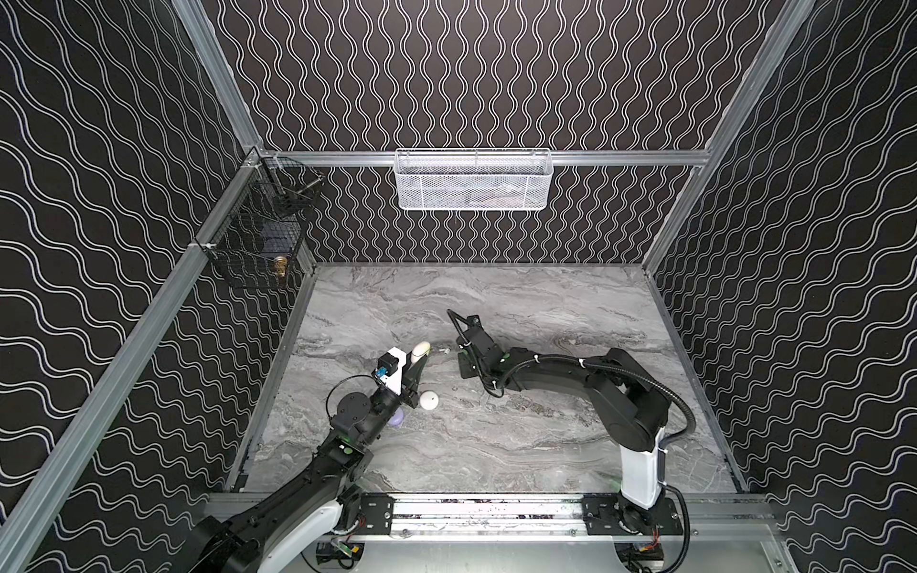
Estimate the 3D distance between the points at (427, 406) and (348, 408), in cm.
32.7
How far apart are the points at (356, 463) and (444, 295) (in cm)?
61.9
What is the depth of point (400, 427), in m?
0.88
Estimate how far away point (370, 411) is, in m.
0.61
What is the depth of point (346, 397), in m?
0.62
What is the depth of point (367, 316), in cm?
109.9
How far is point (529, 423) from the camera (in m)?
0.89
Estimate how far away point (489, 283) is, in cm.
117.9
